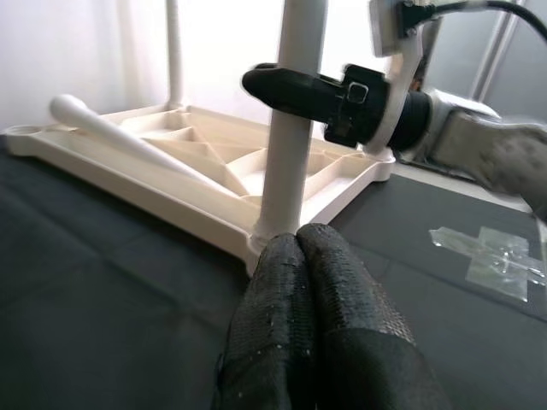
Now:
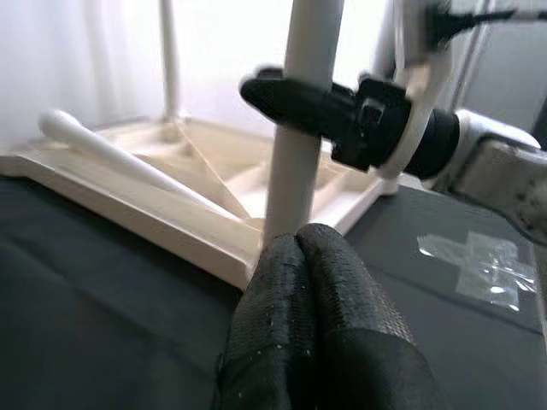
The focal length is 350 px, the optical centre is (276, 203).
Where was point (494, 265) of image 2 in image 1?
[504, 258]
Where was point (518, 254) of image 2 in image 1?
[529, 250]
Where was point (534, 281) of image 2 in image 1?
[544, 275]
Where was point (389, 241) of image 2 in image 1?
[395, 232]
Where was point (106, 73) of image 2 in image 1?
[111, 60]
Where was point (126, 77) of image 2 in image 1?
[132, 65]
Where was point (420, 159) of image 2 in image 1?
moved
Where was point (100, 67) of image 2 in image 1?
[105, 54]
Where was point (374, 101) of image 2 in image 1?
moved
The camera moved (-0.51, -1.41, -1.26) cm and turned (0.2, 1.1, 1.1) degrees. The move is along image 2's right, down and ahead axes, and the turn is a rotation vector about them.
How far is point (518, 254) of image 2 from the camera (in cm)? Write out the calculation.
In image 1: (529, 250)
Lens distortion: small
Corrected for the turn = (529, 250) rotated by (-0.2, -1.1, -1.1) degrees = (520, 246)
Shift in y = 246 - 254 = -8 px, too small to triangulate
Depth by eye ≈ 44.9 cm
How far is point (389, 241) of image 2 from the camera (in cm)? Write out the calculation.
In image 1: (395, 232)
Lens distortion: small
Corrected for the turn = (395, 232) rotated by (-0.2, -1.1, -1.1) degrees = (388, 231)
Shift in y = 231 - 241 = -10 px
Pixels from centre = 231 - 203 = 28 px
Depth = (focal length · move down - pixels from centre · move ahead) / shift = (350 · (-1.41) - 28 · (-1.26)) / (-10) = (-493.5 - (-35.28)) / (-10) = -458.22 / (-10) = 45.8 cm
